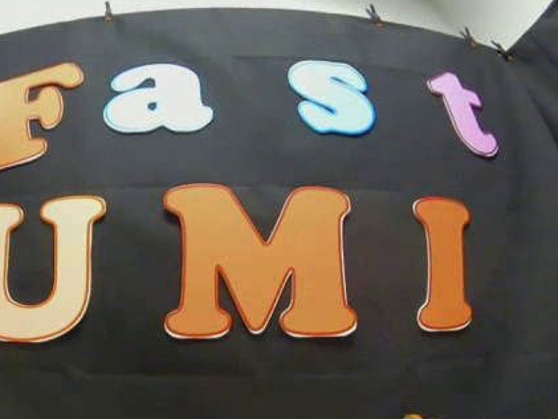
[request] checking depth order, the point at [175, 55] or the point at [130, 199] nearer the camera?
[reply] The point at [130, 199].
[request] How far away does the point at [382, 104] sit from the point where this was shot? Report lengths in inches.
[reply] About 32.7 in.
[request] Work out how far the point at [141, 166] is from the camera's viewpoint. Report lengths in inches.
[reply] About 25.5 in.
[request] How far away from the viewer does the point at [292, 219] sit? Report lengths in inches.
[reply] About 26.5 in.
